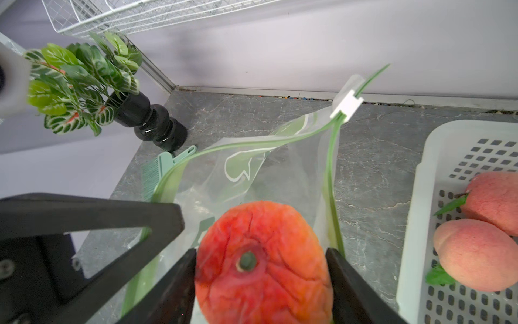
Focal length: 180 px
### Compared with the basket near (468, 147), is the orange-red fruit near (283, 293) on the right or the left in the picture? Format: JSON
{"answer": "left"}

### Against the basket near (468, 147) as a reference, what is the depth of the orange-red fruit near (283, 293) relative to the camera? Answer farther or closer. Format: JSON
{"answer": "closer"}

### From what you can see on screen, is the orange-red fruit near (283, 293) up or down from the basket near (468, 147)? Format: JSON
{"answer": "down"}

